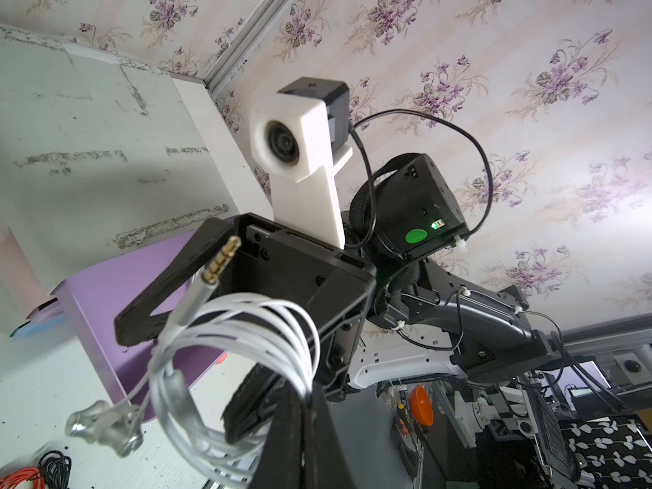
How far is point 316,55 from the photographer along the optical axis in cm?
71.5

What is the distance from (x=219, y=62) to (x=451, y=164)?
0.699m

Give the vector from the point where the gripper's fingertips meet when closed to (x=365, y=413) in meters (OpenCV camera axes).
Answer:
(0.112, 0.388, 0.681)

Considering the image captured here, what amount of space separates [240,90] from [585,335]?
3.560 ft

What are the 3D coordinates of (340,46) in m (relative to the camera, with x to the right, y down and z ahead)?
(0.033, -0.470, 0.692)

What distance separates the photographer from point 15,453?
0.857 feet

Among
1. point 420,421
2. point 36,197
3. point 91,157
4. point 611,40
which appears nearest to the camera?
point 36,197

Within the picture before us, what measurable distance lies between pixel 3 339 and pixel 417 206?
0.452m

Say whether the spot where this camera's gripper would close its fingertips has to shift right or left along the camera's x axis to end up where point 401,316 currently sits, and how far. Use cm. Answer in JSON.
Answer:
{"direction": "right", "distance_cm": 7.8}

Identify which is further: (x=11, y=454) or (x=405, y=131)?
(x=405, y=131)

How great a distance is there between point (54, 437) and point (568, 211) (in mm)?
947

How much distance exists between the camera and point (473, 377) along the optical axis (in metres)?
0.409

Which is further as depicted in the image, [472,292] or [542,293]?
[542,293]

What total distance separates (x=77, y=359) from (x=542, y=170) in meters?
0.894

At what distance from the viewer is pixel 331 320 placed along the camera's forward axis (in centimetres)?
12.8

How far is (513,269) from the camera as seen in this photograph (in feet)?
2.354

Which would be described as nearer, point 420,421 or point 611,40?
point 611,40

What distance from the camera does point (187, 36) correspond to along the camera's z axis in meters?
0.642

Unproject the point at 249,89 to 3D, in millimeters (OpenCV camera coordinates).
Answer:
(-233, -436, 804)

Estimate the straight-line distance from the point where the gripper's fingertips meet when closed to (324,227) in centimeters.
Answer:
8.4

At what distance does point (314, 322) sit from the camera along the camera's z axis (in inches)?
5.02

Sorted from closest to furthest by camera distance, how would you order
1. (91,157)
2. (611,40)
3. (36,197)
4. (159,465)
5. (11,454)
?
(36,197) → (91,157) → (11,454) → (159,465) → (611,40)

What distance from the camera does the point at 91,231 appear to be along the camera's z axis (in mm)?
197

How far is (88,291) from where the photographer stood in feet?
0.669

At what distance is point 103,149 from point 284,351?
25.1 cm

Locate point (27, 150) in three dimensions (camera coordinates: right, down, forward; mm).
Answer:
(-216, -64, 181)

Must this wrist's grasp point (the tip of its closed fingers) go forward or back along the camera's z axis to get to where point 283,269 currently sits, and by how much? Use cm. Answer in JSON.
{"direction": "forward", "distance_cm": 6.2}
